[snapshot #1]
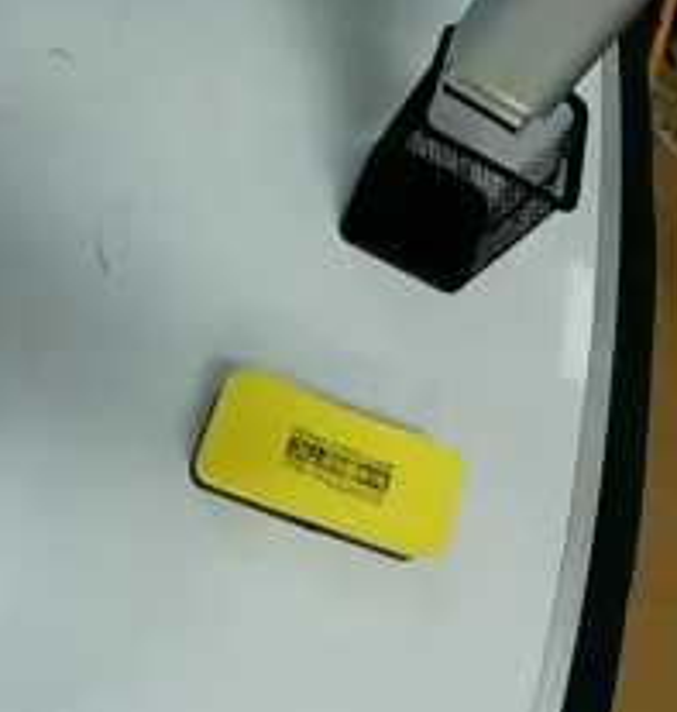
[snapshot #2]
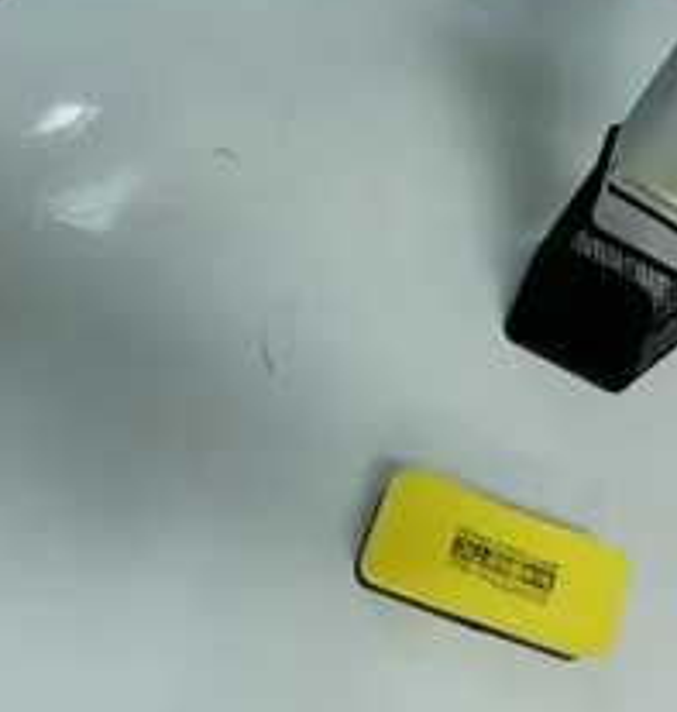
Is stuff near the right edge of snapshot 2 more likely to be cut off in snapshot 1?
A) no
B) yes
A

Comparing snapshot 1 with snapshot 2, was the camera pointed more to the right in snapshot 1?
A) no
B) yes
B

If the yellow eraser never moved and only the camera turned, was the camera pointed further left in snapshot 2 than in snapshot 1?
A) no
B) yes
B

